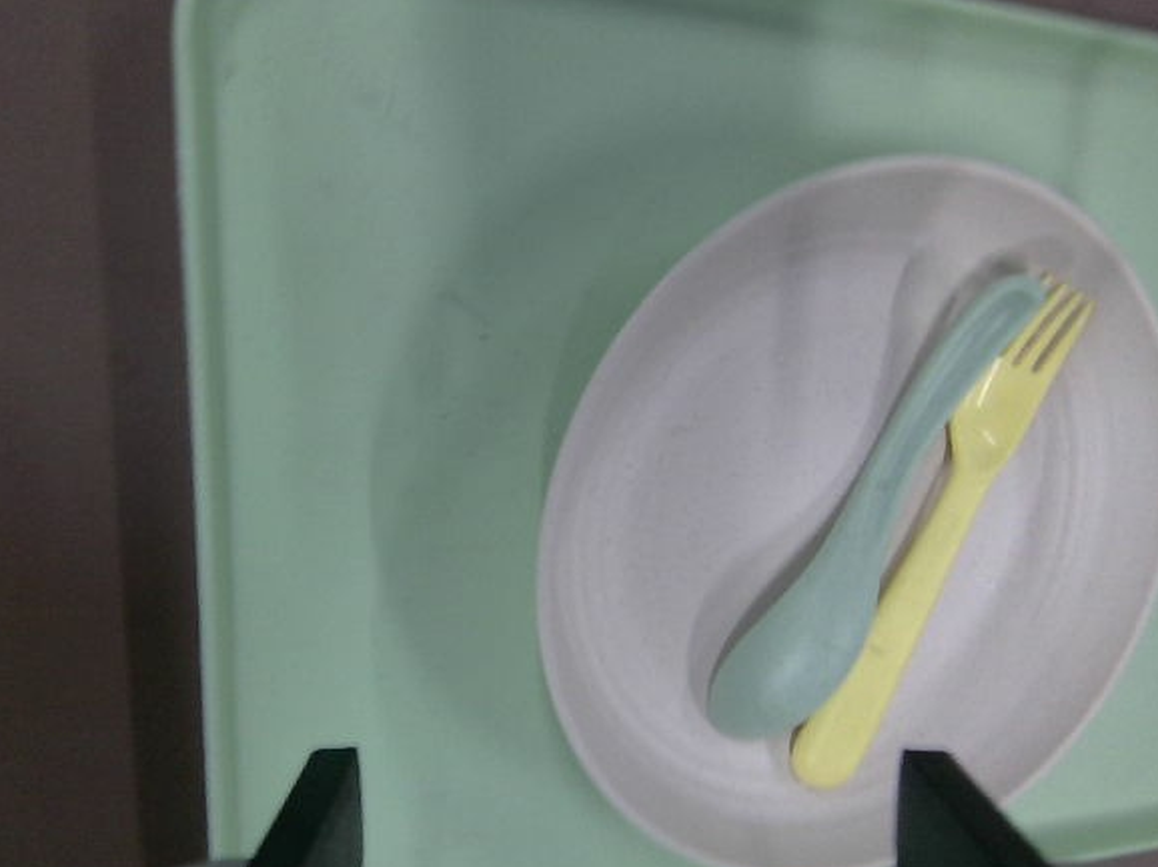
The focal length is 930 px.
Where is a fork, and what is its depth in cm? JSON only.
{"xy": [996, 411], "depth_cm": 28.6}
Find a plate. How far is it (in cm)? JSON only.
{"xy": [730, 417], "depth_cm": 28.1}
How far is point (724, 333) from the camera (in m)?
0.28
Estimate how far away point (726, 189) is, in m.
0.27
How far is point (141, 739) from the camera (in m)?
0.26
